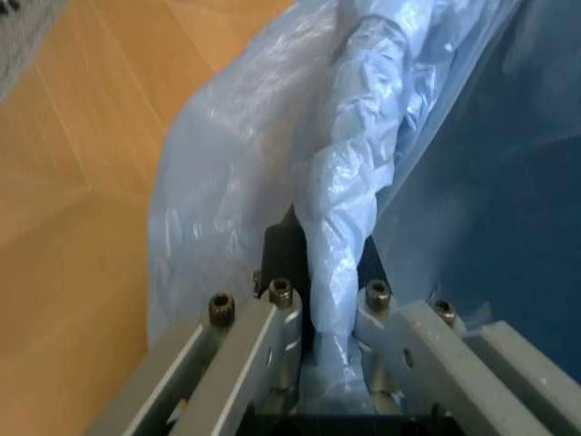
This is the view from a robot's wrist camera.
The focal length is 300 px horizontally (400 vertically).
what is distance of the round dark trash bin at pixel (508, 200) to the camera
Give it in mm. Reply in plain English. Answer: The round dark trash bin at pixel (508, 200) is at a depth of 215 millimeters.
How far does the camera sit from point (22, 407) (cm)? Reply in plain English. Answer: Point (22, 407) is at a depth of 34.2 centimeters.
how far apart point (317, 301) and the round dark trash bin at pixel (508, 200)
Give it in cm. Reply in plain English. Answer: The segment joining point (317, 301) and the round dark trash bin at pixel (508, 200) has a length of 19.6 centimeters.
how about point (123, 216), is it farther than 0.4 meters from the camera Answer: Yes
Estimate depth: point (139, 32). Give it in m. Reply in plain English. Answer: From the lens, point (139, 32) is about 0.640 meters away.
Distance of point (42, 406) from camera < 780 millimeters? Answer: Yes
